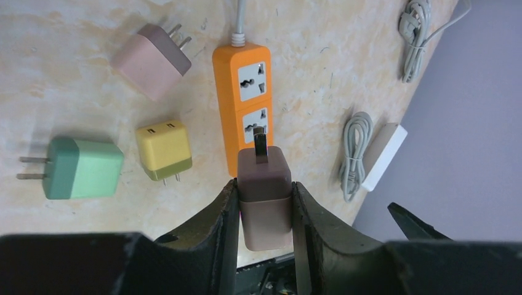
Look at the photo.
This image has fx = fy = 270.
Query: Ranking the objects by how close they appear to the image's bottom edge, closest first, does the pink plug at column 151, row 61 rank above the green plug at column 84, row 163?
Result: no
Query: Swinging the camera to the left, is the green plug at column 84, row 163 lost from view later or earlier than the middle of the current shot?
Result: later
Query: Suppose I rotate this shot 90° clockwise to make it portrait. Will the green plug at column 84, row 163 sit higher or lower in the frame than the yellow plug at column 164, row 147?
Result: higher
